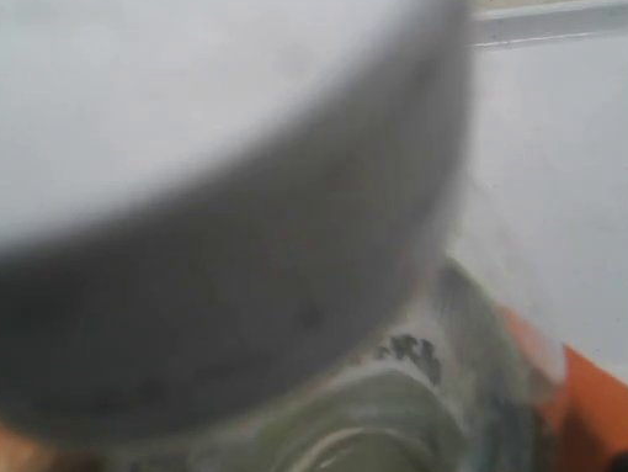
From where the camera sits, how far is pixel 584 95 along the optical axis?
282 millimetres

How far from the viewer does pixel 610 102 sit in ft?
0.91

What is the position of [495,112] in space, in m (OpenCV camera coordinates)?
(0.086, -0.058, 0.286)

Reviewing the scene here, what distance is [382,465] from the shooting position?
71mm

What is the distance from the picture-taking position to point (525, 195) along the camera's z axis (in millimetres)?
264

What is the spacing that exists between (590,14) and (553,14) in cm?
1.7

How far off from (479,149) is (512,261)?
0.186ft

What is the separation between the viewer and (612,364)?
0.23 m

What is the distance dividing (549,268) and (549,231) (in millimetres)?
17

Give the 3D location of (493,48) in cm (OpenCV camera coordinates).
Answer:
(9.0, -9.4, 30.3)

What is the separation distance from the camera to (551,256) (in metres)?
0.25

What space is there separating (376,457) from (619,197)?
22.4 cm

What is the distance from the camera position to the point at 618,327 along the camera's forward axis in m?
0.23

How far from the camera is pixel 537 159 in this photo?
27.1cm

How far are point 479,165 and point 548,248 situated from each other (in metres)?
0.05

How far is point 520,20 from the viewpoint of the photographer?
306mm

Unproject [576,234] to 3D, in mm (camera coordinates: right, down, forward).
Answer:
(107, -1, 252)
